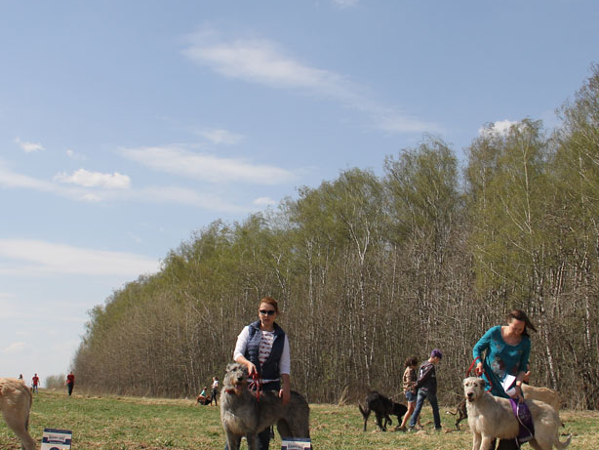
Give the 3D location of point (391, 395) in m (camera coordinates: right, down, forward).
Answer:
(4.13, 7.67, 33.08)

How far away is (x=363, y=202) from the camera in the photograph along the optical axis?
36.7 meters

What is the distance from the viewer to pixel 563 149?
87.6ft

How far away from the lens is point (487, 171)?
34.1 metres

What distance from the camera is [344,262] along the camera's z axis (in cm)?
3668

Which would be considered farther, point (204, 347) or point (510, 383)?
point (204, 347)

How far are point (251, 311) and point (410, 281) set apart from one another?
1033 centimetres

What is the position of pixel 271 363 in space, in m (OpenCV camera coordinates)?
(-0.26, 1.32, 6.94)

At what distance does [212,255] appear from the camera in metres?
48.1

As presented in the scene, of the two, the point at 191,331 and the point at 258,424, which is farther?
the point at 191,331

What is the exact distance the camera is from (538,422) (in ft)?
24.7

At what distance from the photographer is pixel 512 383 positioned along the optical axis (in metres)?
7.52

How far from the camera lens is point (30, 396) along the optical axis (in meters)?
7.61

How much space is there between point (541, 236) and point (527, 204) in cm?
140

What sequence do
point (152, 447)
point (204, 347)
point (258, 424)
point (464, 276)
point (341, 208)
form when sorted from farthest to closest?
point (204, 347)
point (341, 208)
point (464, 276)
point (152, 447)
point (258, 424)

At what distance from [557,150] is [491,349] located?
21.6 metres

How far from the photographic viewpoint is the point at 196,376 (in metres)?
44.4

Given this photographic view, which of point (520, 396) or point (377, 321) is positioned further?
point (377, 321)

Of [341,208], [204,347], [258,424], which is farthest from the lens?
[204,347]

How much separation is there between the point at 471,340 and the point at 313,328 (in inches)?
394

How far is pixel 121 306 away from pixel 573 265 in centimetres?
4625

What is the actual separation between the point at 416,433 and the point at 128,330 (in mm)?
41754

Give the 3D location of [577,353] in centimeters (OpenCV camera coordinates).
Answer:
(897, 419, 2434)
